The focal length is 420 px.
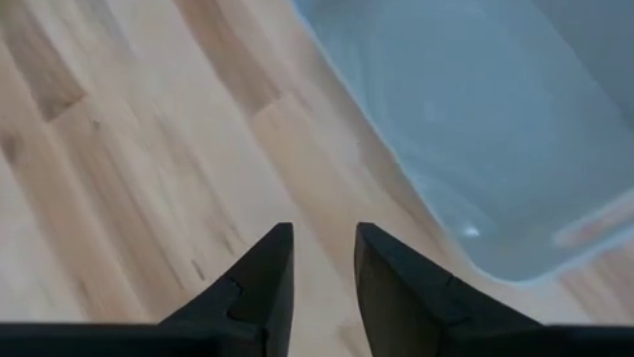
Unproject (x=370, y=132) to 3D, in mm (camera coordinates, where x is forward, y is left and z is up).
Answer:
(271, -34, 29)

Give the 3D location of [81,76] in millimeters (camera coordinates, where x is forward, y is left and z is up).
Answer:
(293, 175, 76)

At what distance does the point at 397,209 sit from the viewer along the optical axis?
0.875 ft

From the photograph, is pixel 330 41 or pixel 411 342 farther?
pixel 330 41

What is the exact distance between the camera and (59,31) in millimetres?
297

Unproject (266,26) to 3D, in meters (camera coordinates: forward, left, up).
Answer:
(0.281, 0.035, 0.104)

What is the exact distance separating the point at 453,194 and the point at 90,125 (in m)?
0.255

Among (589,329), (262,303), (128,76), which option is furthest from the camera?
(128,76)

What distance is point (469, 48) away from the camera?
0.266 meters

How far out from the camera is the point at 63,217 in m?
0.290

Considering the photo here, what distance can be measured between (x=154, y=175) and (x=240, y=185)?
6.3cm

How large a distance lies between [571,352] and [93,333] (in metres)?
0.042

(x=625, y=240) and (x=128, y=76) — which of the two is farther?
(x=128, y=76)

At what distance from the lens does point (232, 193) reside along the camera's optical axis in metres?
0.278

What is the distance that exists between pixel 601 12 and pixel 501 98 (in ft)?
0.236

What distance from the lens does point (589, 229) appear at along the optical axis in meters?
0.256

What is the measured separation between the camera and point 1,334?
1.30 inches

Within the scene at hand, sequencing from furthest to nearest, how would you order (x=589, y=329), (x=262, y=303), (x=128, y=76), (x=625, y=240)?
(x=128, y=76) > (x=625, y=240) > (x=262, y=303) > (x=589, y=329)

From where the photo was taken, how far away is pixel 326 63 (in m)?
0.276

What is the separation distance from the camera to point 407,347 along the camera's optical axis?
0.074 m

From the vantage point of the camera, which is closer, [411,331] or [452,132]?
[411,331]

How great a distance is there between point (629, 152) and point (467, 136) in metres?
0.089

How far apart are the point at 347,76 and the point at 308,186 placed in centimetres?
7.6
